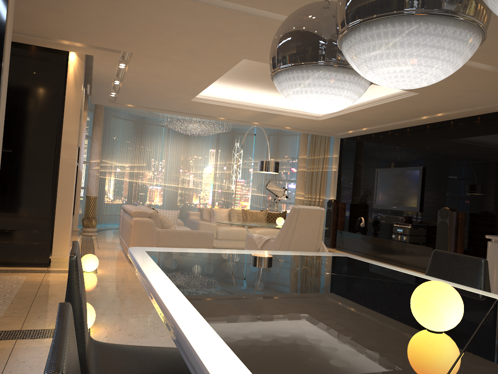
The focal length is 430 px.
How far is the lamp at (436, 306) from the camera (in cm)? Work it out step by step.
Edge pixels: (410, 306), (463, 306)
Real span ≈ 13.7 cm
Apparent span = 463 − 410 = 53 px
Depth = focal length × real span ÷ apparent span = 430 × 13.7 ÷ 53 = 111.2 cm
